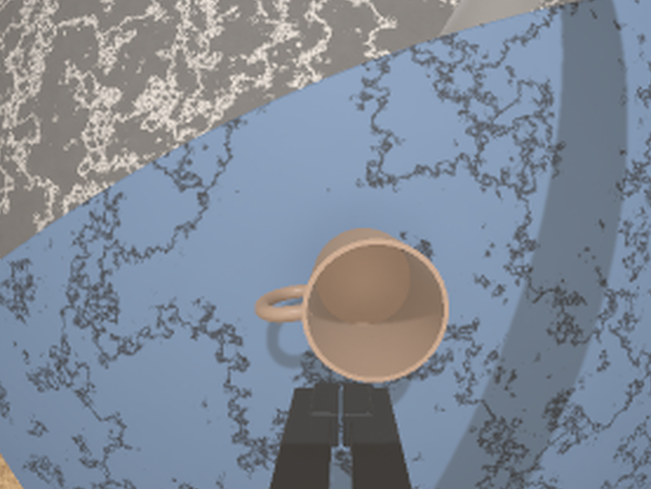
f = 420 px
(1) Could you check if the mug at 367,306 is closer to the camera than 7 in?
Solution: Nope
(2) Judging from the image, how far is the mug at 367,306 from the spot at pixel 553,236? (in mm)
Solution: 179 mm or so.
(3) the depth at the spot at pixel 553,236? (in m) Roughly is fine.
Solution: Approximately 0.34 m.
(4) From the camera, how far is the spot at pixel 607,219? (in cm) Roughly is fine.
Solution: It's 33 cm away.
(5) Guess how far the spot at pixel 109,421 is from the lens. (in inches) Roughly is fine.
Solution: Somewhere near 14 in.
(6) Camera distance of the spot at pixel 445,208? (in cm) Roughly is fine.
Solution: The camera is 34 cm from the spot at pixel 445,208.
